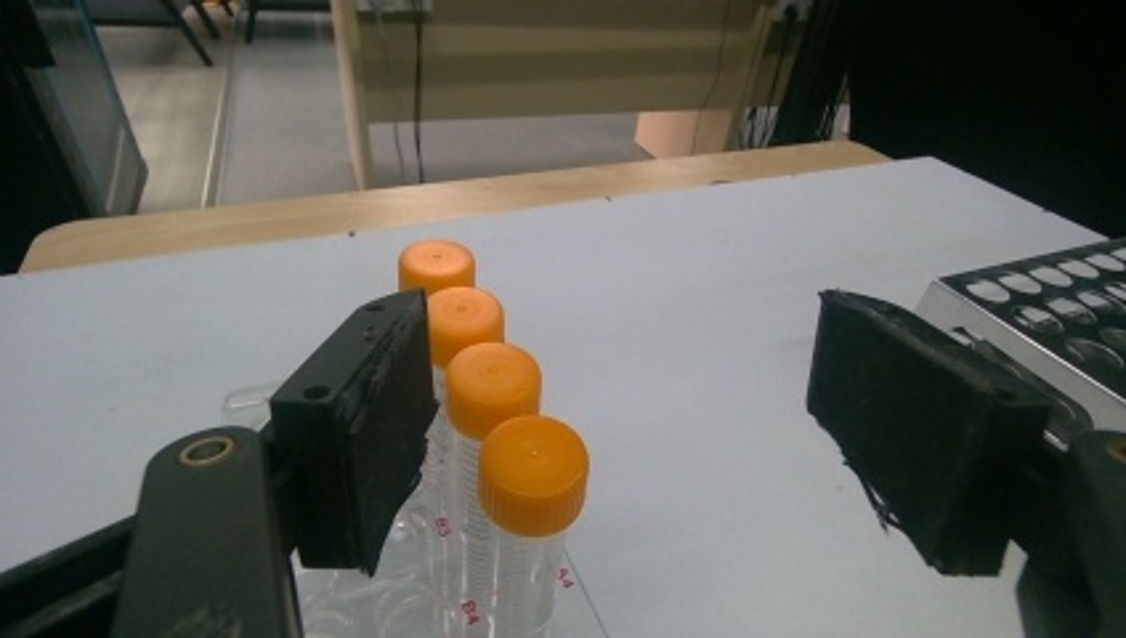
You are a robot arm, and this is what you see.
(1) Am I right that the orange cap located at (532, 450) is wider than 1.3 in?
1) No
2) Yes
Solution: 1
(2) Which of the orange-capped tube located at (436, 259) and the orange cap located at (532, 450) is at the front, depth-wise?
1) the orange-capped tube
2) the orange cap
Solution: 2
